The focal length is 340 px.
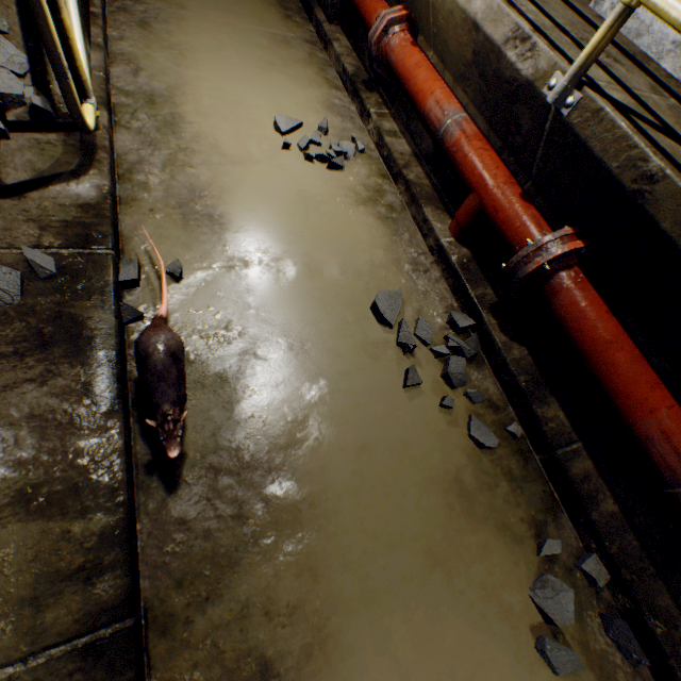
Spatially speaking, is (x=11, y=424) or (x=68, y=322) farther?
(x=68, y=322)

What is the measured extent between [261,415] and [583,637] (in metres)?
1.49

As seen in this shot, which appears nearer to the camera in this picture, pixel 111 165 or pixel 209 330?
pixel 209 330

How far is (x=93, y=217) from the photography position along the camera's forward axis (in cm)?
142

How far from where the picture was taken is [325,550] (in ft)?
3.91

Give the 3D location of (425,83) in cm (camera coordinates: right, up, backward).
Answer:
(52, 157, -208)

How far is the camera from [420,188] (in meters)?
2.20

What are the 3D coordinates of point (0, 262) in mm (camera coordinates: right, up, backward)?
(-1204, 277, -1206)

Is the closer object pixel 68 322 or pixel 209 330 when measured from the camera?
pixel 68 322

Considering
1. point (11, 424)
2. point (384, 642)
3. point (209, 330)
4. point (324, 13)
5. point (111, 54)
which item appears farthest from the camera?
point (324, 13)

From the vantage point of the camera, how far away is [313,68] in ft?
9.24

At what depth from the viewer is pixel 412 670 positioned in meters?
1.10

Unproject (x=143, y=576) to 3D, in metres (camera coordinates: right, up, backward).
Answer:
(-0.59, -0.71, -1.03)

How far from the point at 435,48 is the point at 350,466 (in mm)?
2600

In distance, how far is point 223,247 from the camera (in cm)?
169

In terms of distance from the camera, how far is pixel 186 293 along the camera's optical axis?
1.51 metres

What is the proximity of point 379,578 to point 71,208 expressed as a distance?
6.14ft

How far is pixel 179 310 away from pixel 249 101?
175 centimetres

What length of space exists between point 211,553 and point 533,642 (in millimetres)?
1201

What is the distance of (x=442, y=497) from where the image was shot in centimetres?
140

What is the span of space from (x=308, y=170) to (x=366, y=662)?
238 cm

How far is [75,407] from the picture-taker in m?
1.07

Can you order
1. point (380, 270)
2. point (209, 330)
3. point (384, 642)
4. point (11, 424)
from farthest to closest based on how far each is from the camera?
point (380, 270)
point (209, 330)
point (384, 642)
point (11, 424)
